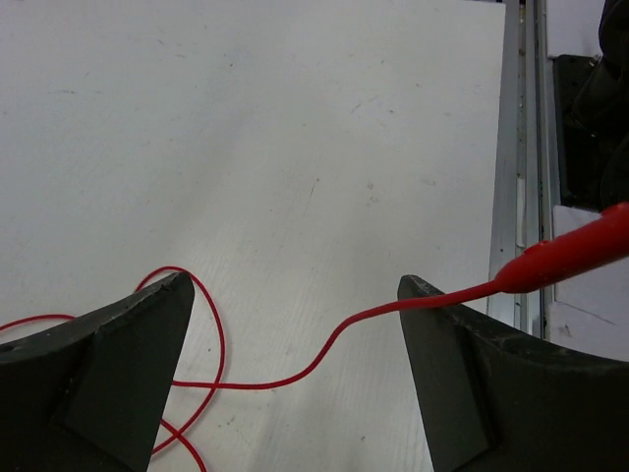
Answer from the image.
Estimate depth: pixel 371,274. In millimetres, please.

304 millimetres

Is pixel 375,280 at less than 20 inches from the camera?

yes

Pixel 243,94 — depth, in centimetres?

42.2 centimetres

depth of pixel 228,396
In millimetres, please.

263 millimetres

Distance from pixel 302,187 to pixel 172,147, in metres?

0.142 metres

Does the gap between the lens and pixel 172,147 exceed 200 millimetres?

yes

